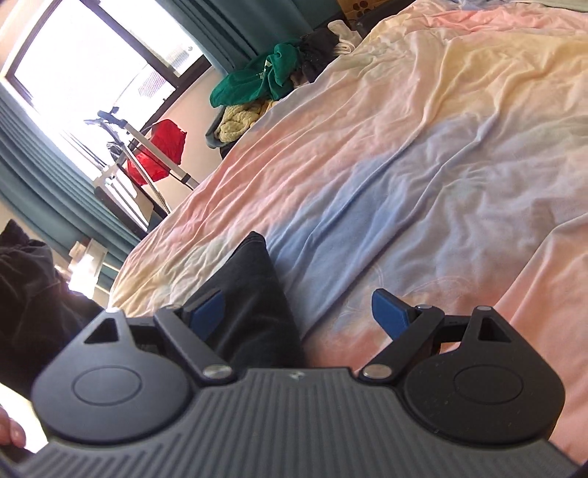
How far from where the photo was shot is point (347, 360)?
22.4 cm

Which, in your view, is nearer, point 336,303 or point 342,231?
point 336,303

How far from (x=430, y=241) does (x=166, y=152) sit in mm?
1420

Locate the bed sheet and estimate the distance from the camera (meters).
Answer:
[422,154], 0.319 meters

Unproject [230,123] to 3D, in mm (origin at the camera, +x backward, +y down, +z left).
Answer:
(-1424, -584, 386)

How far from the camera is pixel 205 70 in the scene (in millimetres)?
1536

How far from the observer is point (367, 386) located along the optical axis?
0.052m

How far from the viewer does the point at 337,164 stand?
426 mm

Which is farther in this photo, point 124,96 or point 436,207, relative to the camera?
point 124,96

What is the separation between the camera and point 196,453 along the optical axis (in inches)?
1.28

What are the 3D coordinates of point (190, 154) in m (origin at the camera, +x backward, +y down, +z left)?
(-1.768, -0.512, 0.761)

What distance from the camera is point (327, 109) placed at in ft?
1.769

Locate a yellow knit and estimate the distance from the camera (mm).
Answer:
(242, 117), 1404 mm

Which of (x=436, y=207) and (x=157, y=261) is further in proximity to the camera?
(x=157, y=261)

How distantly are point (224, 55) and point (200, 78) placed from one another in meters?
0.258

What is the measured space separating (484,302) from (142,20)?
7.075 feet

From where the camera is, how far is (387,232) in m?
0.275

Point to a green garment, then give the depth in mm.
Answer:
[254, 81], 1374 mm

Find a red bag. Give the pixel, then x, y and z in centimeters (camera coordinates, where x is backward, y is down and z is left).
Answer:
(172,139), at (-131.1, -47.7, 68.5)

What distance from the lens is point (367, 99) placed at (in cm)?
47.8

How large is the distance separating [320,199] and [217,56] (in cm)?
149.8
